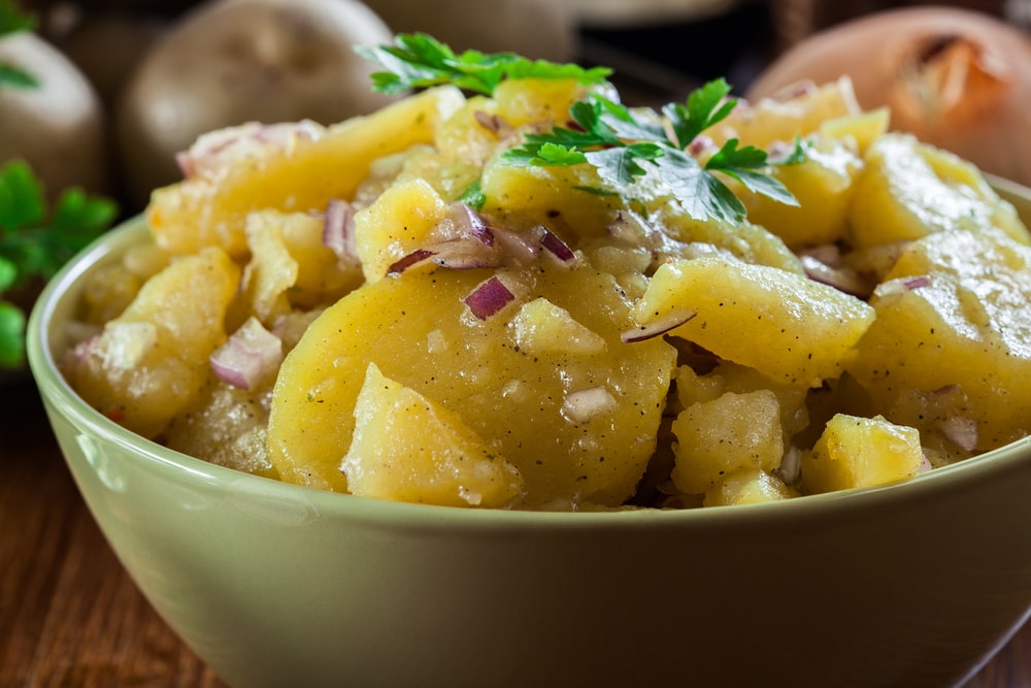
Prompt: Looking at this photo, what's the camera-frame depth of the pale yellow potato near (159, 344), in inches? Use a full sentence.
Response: The pale yellow potato near (159, 344) appears at a camera distance of 11.0 in.

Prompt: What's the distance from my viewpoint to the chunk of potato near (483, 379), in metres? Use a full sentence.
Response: Along the camera's viewing axis, the chunk of potato near (483, 379) is 0.248 m out.

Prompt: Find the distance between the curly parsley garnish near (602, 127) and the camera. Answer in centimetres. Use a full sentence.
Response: The curly parsley garnish near (602, 127) sits 27.6 cm from the camera.

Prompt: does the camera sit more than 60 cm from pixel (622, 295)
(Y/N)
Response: N

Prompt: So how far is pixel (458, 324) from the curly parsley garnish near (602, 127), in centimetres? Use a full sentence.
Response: The segment joining pixel (458, 324) and the curly parsley garnish near (602, 127) has a length of 4.4 cm.

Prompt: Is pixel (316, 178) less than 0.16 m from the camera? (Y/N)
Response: N

